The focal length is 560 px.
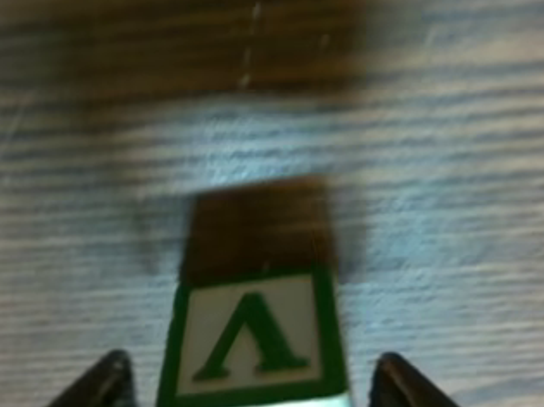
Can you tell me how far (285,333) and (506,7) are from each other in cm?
6.0

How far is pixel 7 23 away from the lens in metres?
0.079

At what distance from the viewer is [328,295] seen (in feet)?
0.327

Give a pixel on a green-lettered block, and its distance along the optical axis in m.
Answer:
(256, 371), 0.089 m

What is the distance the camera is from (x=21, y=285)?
10.9 cm

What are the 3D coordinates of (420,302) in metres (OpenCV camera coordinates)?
(0.029, 0.020, 0.113)

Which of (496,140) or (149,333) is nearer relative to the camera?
(496,140)

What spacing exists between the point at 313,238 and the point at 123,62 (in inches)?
1.79

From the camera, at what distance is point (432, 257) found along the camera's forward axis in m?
0.106

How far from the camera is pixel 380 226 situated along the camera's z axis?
0.334 ft

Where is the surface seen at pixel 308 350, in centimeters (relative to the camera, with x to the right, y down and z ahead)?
(0.6, 2.3, 9.0)

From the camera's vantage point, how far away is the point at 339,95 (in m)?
0.087

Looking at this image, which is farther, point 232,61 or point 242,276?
point 242,276

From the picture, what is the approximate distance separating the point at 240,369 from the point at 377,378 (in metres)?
0.023

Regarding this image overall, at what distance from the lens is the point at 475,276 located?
110 millimetres

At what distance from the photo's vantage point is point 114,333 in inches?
4.59

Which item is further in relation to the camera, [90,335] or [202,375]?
[90,335]
